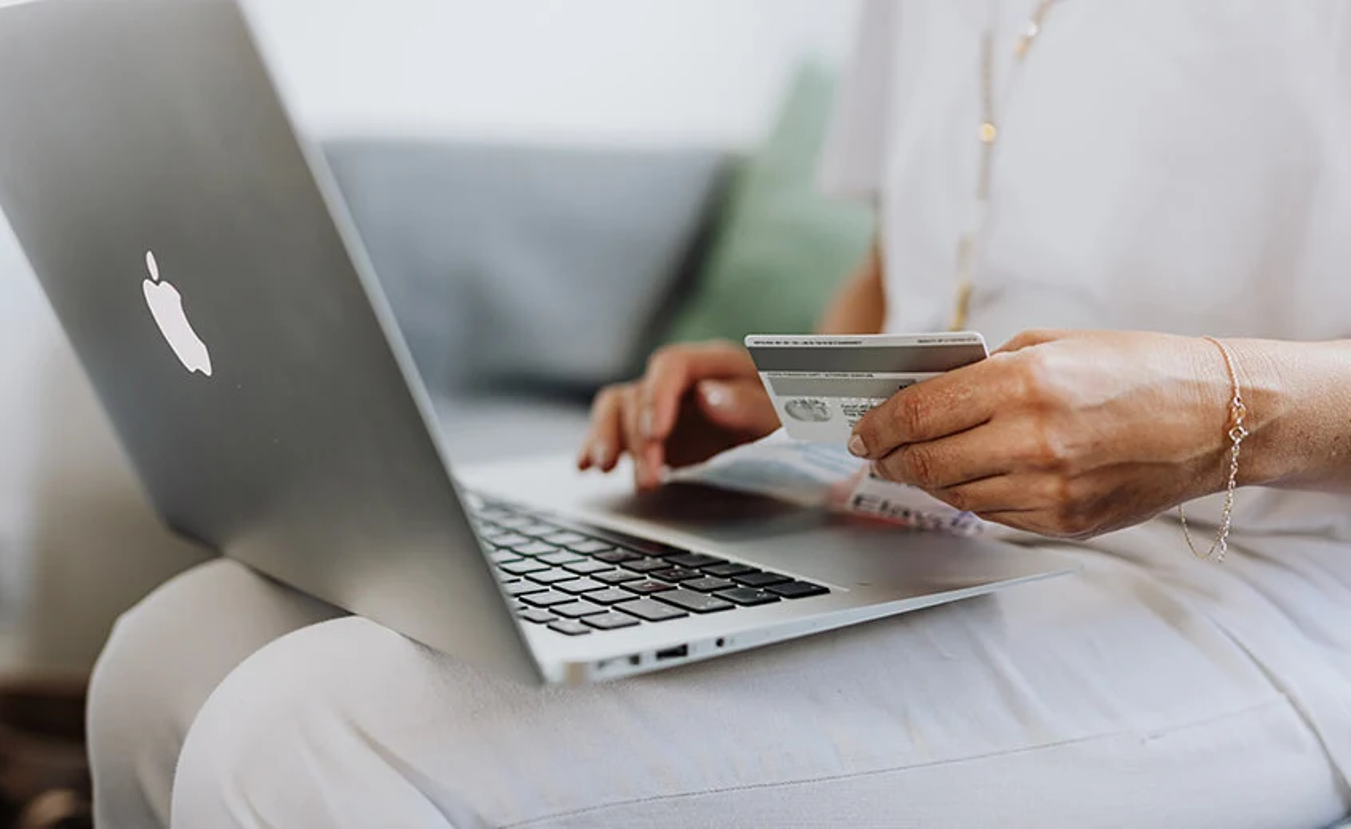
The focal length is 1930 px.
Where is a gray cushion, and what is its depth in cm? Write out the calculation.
Location: (527, 253)
Opposite edges: (368, 246), (684, 259)
Size in the image = sqrt((684 - 368)**2 + (259 - 246)**2) = 316 px
Physical size ~ 26.0 cm
Depth = focal length * physical size / size in the image = 1930 * 26.0 / 316 = 158.8 cm
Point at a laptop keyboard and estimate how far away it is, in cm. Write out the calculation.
Location: (614, 575)
Opposite edges: (489, 556), (828, 591)
Size in the image = sqrt((828 - 489)**2 + (591 - 556)**2) = 341 px
Physical size ~ 12.7 cm
Depth = focal length * physical size / size in the image = 1930 * 12.7 / 341 = 71.9 cm
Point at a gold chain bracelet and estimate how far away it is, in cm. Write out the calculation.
Location: (1233, 467)
Opposite edges: (1212, 559), (1227, 347)
Size in the image = sqrt((1227 - 1212)**2 + (559 - 347)**2) = 213 px
Physical size ~ 7.7 cm
Depth = focal length * physical size / size in the image = 1930 * 7.7 / 213 = 69.8 cm
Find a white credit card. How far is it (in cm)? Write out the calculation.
Location: (851, 374)
Opposite edges: (768, 390), (982, 349)
Size in the image = sqrt((982 - 768)**2 + (390 - 349)**2) = 218 px
Physical size ~ 8.0 cm
Depth = focal length * physical size / size in the image = 1930 * 8.0 / 218 = 70.8 cm
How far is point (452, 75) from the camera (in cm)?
172.9
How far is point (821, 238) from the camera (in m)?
1.576
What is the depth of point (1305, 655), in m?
0.762
